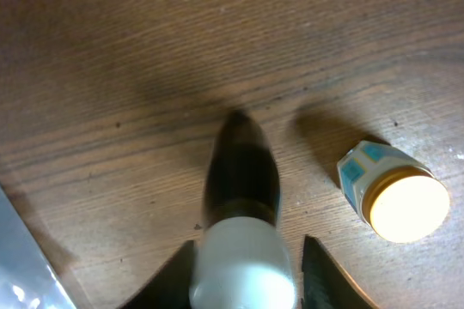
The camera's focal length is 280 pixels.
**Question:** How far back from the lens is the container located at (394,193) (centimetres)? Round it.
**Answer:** 13

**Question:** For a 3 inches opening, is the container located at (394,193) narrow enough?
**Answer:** Yes

